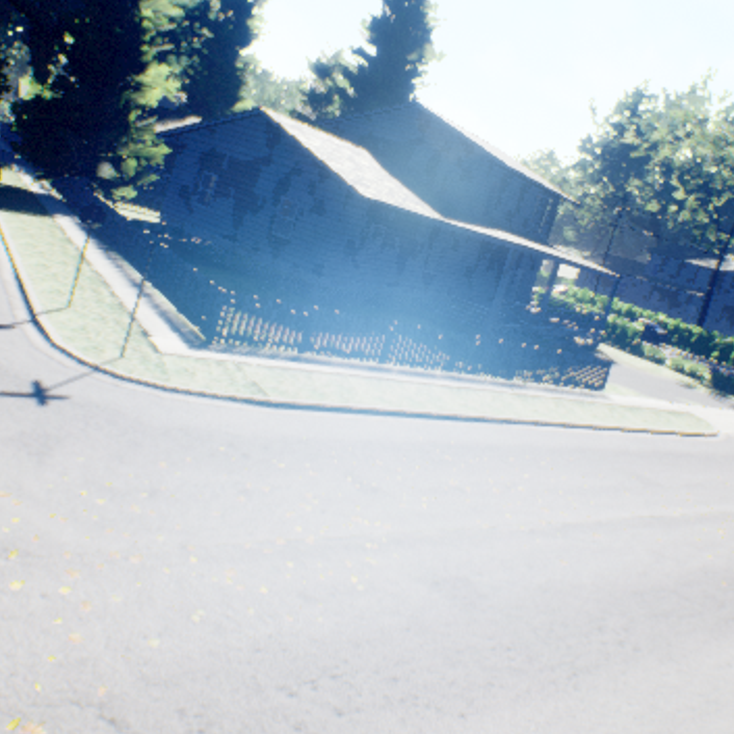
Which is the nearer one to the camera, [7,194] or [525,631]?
[525,631]

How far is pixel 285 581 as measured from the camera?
774cm

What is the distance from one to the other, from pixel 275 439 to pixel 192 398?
1.80 metres

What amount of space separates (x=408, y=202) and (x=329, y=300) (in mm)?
5171

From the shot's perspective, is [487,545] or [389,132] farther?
[389,132]

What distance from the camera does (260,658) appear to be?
21.5 ft

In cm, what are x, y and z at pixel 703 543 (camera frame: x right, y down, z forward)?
(618, 312, 1246)

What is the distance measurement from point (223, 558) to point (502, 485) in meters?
6.07

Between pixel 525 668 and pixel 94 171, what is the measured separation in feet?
99.3

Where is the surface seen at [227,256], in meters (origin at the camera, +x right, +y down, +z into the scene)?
(-5.79, -4.81, 28.05)

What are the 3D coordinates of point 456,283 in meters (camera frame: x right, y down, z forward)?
(4.61, -4.39, 33.35)

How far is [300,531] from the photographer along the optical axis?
8.82m

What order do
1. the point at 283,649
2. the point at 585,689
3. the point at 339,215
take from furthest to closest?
1. the point at 339,215
2. the point at 585,689
3. the point at 283,649

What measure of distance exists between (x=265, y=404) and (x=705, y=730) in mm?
8325

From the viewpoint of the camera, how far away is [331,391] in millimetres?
14557

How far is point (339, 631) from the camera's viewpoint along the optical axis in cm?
720

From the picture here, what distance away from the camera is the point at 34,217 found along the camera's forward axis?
988 inches

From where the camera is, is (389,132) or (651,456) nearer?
(651,456)

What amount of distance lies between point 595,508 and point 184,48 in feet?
188

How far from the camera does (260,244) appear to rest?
26924mm

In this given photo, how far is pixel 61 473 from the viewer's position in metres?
8.55

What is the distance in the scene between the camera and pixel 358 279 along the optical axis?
2697 cm

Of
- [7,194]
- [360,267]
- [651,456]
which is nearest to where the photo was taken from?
[651,456]
